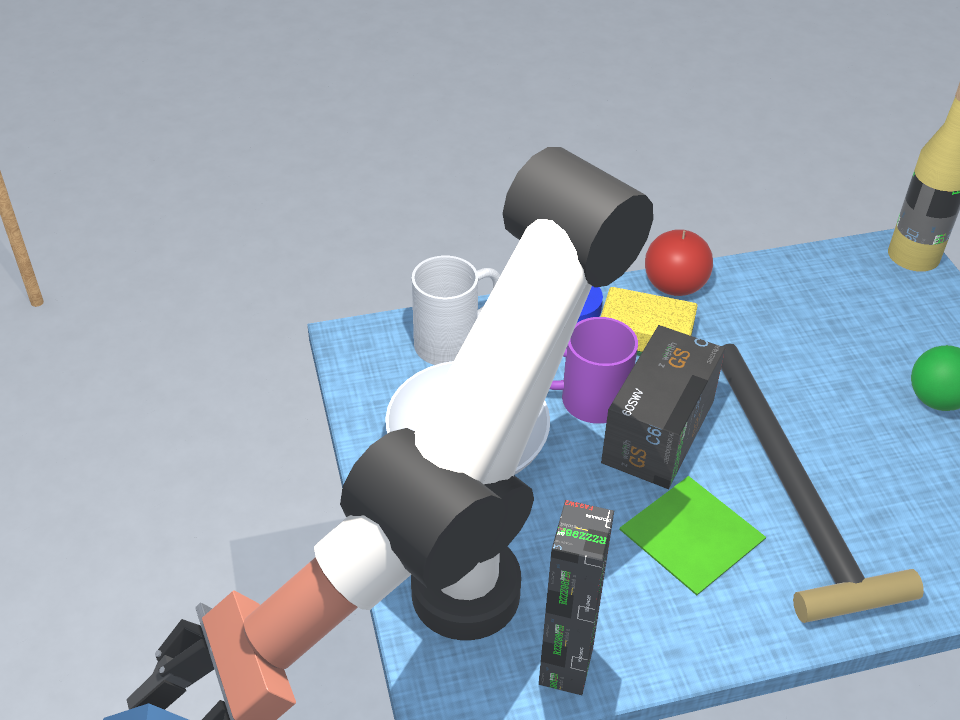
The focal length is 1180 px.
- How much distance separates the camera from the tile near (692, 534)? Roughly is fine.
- About 109 cm
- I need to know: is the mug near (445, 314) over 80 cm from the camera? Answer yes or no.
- Yes
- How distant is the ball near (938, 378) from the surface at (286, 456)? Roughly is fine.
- About 146 cm
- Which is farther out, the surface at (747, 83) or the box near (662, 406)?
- The surface at (747, 83)
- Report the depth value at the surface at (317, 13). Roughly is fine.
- About 360 cm
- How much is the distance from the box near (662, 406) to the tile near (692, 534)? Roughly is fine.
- About 12 cm
